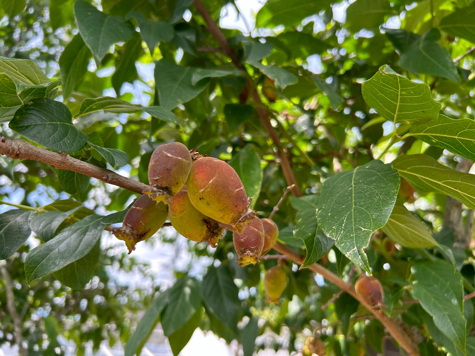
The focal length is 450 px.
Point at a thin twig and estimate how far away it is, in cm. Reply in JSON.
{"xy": [280, 201], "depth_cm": 29.1}
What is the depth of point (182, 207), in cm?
25.6
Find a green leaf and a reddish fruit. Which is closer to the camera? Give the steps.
Green leaf: at (357, 206), depth ≈ 27.5 cm
Reddish fruit: at (219, 192), depth ≈ 23.6 cm
Comparison: 23.6 < 27.5
Answer: reddish fruit
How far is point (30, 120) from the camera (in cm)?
25.4
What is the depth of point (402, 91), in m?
0.29
